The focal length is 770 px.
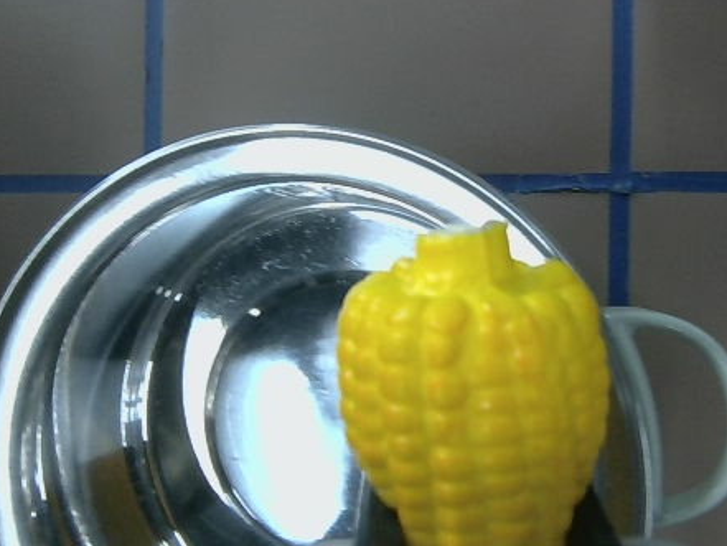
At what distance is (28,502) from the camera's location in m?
0.292

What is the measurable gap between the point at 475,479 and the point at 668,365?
0.275 meters

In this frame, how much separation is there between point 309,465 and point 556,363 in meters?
0.260

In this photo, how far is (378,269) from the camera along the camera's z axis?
347 millimetres

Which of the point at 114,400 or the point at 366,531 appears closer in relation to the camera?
the point at 366,531

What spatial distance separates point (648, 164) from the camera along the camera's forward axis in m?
0.364

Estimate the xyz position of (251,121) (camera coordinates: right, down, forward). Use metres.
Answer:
(-0.059, -0.080, 0.402)

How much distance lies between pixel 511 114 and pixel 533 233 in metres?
0.148

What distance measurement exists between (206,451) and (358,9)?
23.0cm

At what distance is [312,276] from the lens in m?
0.357

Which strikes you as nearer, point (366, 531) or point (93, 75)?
point (366, 531)

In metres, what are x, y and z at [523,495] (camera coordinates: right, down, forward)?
(0.026, 0.036, 0.124)

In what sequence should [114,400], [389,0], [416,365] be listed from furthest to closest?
[389,0] → [114,400] → [416,365]

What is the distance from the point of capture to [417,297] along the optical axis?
12.6 cm

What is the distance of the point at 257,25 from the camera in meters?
0.400

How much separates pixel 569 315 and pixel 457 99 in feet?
0.894

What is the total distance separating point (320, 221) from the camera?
1.090 ft

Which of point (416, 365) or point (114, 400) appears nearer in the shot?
point (416, 365)

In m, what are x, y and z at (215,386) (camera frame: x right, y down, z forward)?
(-0.069, 0.053, 0.368)

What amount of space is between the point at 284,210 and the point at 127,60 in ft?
0.524

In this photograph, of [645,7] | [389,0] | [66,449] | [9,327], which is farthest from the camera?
[389,0]

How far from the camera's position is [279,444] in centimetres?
36.7

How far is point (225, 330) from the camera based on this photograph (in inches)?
14.36
